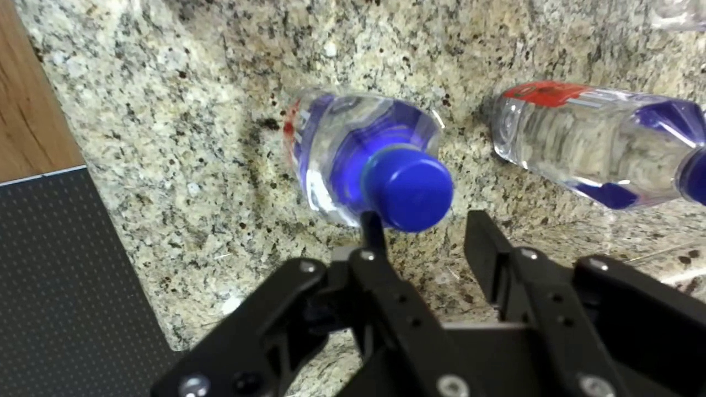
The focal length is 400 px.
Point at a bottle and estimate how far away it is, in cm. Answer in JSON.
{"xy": [609, 141], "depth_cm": 22.6}
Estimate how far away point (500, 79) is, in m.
0.331
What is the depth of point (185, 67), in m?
0.275
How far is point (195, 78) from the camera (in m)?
0.279
